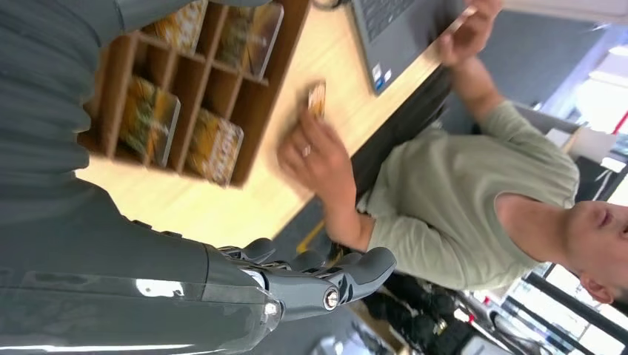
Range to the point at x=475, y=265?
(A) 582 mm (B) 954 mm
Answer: A
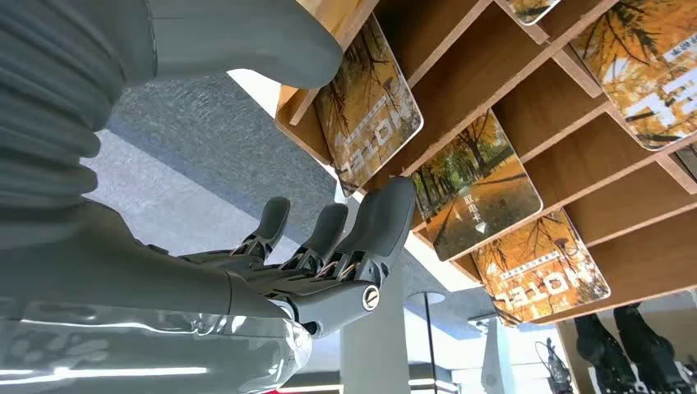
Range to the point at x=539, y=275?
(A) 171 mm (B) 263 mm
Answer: A
